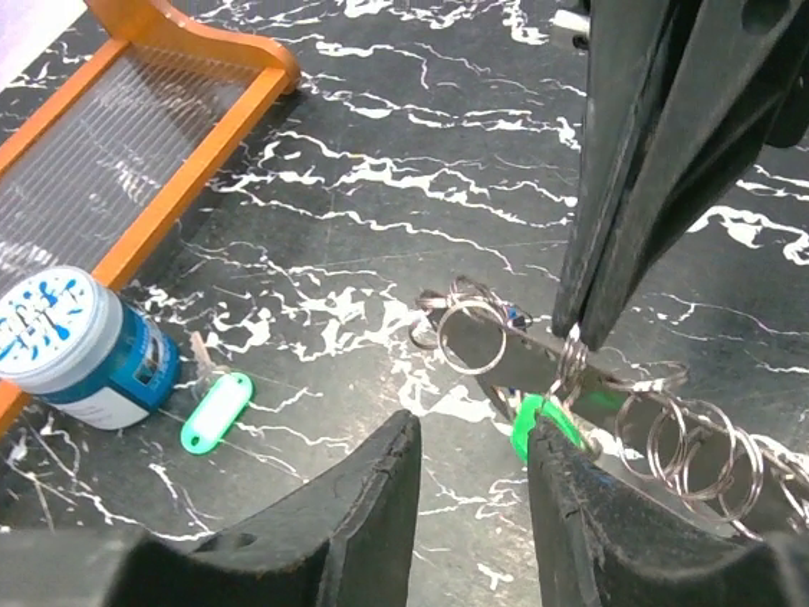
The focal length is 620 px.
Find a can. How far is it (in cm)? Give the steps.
Pixel: (68, 344)
Edges: (52, 404), (111, 291)
Apparent size = sqrt((111 - 52)^2 + (404 - 291)^2) = 127 px
Real size ≈ 6.3 cm
Distance = focal length * real size / apparent size = 620 * 6.3 / 127 = 30.8 cm
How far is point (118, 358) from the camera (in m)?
0.314
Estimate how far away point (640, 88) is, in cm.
13.1
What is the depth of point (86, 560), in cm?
3.2
